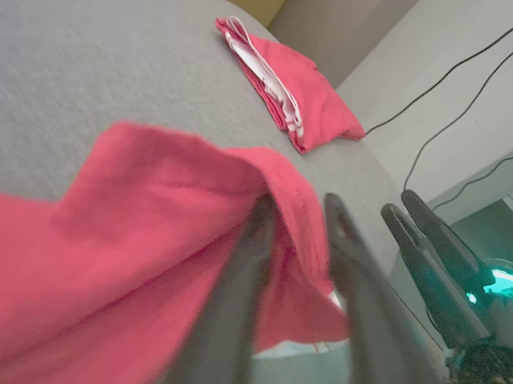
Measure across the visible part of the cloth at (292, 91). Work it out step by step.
Actual span: about 18.1 cm
Edge pixels: (236, 17), (330, 140)
Span in the image = sqrt((330 - 236)^2 + (140 - 17)^2) = 155 px
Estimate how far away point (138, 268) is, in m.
0.119
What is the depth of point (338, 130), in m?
0.399
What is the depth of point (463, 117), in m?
0.881
